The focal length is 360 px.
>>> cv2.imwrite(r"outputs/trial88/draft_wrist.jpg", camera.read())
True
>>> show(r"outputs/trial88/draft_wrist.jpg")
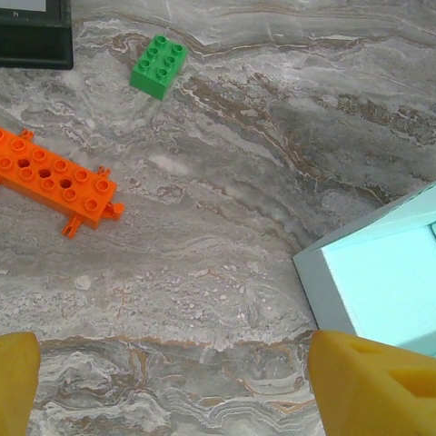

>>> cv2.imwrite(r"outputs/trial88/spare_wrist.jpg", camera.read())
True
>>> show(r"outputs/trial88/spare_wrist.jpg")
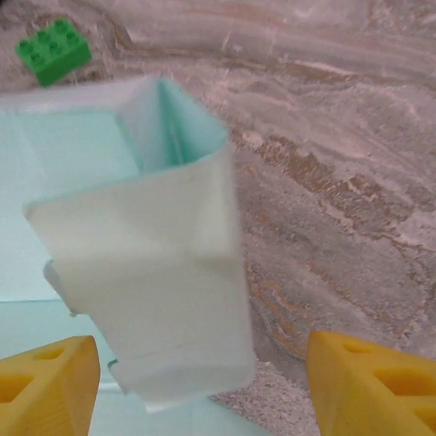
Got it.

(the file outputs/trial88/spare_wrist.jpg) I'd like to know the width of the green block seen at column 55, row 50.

49 mm

